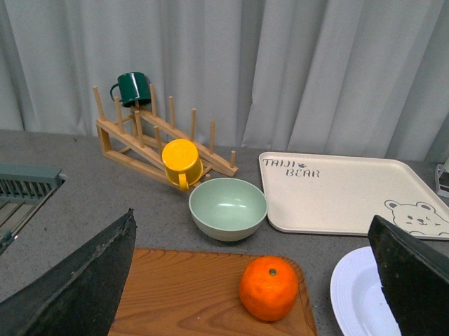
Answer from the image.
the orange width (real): 6.9 cm
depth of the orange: 32.8 cm
